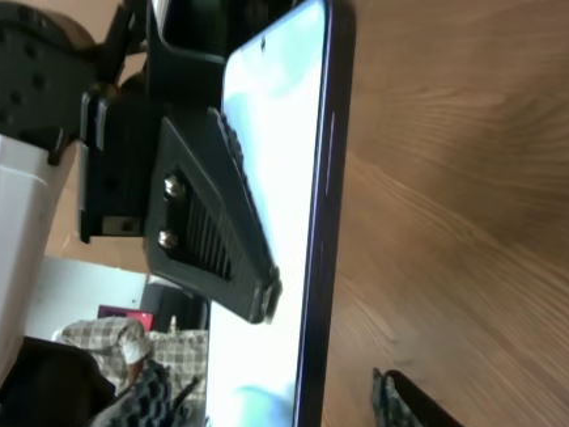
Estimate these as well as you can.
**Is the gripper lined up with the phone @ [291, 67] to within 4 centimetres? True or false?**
False.

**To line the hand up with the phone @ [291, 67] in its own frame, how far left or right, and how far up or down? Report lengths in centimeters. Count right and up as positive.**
(0.1, 6.5)

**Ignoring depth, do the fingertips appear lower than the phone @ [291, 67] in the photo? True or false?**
True.

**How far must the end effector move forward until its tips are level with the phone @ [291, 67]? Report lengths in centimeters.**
4.5

